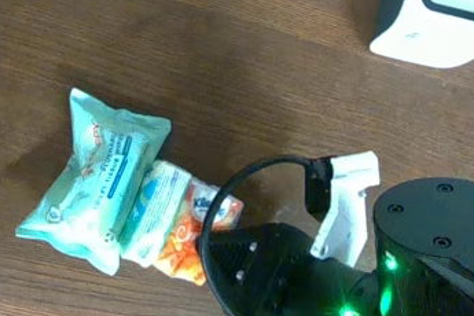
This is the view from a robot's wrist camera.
The mint wipes pack located at column 77, row 219: how far in front of the fingers, along the direction the hand points? I need it in centimetres. -> About 18.8 centimetres.
How far should the hand move laterally to line up with the mint wipes pack located at column 77, row 219? I need it in centimetres. -> Left 7.8 centimetres.
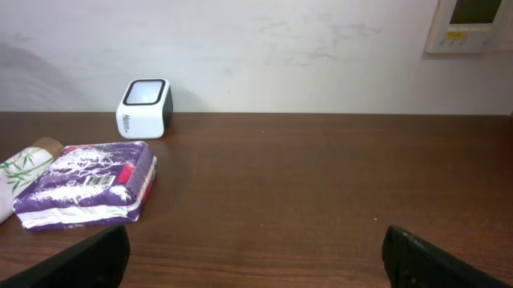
The purple pack: how far in front of the fingers, along the direction the hand points? I need it in centimetres. -> About 17.6 centimetres.
How far should the hand move laterally to line up with the purple pack? I need it in centimetres. -> Left 19.1 centimetres.
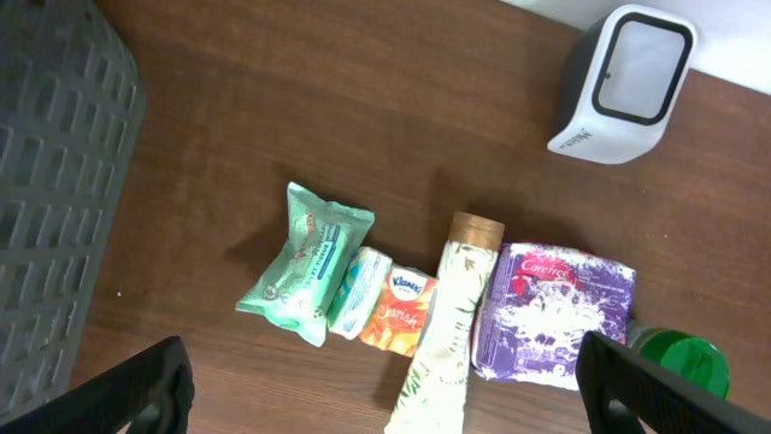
The purple pack: how far in front of the fingers, along the direction the hand points? I need it in centimetres. -> About 20.1 centimetres.
How far should the hand move laterally to line up with the orange packet? I need it in centimetres. -> Right 1.0 centimetres.
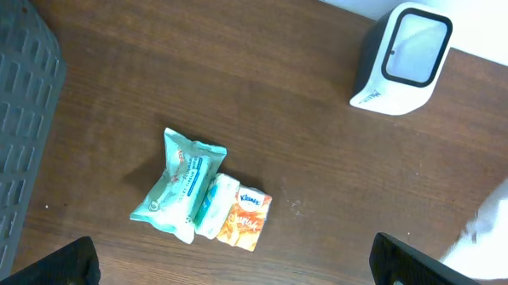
The mint wipes pack located at column 168, row 208: how far in front of the fingers, along the direction the hand points? I need it in centimetres. -> About 18.8 centimetres.
How far should the hand move laterally to line up with the mint wipes pack located at column 168, row 208? I need it in centimetres. -> Left 7.8 centimetres.
